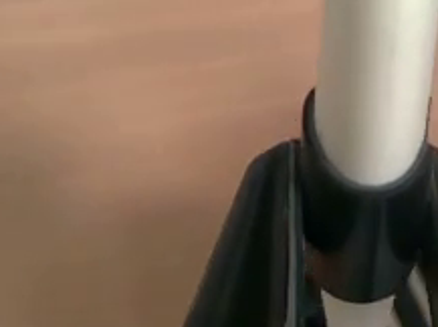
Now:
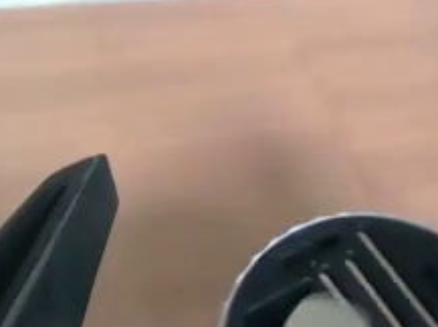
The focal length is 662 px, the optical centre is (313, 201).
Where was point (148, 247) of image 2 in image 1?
[173, 239]
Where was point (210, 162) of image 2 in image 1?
[246, 140]
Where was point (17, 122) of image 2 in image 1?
[34, 100]
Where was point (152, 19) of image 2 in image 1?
out of view
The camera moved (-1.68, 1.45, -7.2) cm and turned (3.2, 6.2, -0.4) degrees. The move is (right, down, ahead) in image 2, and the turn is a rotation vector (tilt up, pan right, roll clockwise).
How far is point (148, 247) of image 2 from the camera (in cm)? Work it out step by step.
Same point in image 1: (173, 239)
Lens distortion: small
Corrected for the turn = (173, 239) rotated by (-3.2, -6.2, 0.4) degrees = (95, 277)
Disparity in x = 95 - 148 = -53 px
Pixels from centre = 95 - 313 = -218 px
Depth = (focal length × move right - pixels from centre × move ahead) / disparity = (662 × (-1.68) - (-218) × (-7.2)) / (-53) = (-1112.16 - 1569.6) / (-53) = -2681.76 / (-53) = 50.6 cm
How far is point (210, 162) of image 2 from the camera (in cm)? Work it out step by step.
Same point in image 1: (246, 140)
Lens distortion: small
Corrected for the turn = (246, 140) rotated by (-3.2, -6.2, 0.4) degrees = (173, 176)
Disparity in x = 173 - 210 = -37 px
Pixels from centre = 173 - 313 = -140 px
Depth = (focal length × move right - pixels from centre × move ahead) / disparity = (662 × (-1.68) - (-140) × (-7.2)) / (-37) = (-1112.16 - 1008) / (-37) = -2120.16 / (-37) = 57.3 cm
